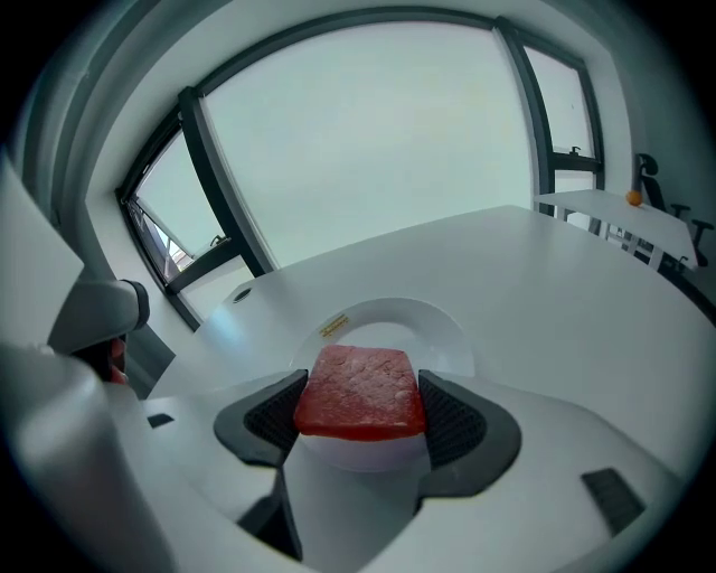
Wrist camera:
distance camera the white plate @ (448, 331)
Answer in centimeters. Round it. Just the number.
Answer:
13
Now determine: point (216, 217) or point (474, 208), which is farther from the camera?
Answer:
point (474, 208)
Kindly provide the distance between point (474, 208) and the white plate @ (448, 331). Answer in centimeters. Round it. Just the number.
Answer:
90
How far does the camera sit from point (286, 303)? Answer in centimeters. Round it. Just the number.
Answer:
28
